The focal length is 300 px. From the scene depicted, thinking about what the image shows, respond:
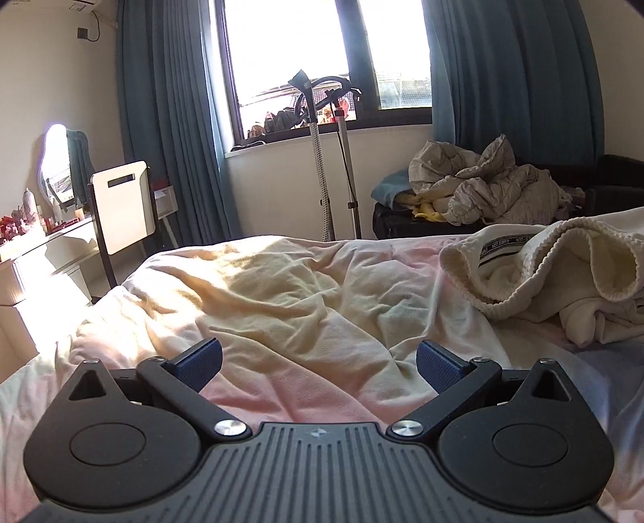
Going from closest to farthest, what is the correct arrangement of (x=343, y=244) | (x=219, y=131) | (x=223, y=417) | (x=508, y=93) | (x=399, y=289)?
(x=223, y=417), (x=399, y=289), (x=343, y=244), (x=508, y=93), (x=219, y=131)

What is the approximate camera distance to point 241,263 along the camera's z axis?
414 mm

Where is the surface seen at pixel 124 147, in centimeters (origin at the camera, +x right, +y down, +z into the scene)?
(-123.4, -77.7, 150.9)

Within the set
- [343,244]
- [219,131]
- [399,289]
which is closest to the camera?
[399,289]

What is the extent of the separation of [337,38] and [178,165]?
46.98 inches

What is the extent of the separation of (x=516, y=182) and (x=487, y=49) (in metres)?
0.836

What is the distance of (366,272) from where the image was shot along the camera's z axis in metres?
0.371

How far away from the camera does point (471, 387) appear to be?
7.4 centimetres

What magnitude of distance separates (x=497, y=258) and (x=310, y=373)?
0.830ft

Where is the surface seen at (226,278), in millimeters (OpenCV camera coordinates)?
(-126, 12, 396)

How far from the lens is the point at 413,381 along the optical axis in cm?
22.3

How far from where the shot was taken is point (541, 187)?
0.915 metres

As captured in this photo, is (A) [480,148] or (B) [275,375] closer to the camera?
(B) [275,375]

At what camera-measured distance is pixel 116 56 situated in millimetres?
1253

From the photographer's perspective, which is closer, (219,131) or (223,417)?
(223,417)

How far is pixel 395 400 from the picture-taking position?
0.682ft

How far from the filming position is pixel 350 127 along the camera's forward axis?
4.999 ft

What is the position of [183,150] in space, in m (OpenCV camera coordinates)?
(-0.771, -0.675, 1.499)

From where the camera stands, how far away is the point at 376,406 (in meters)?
0.208

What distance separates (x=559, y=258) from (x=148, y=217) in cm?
138.7

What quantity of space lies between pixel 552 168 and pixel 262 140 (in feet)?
5.563

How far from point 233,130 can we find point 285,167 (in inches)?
18.24

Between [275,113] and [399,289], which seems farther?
[275,113]
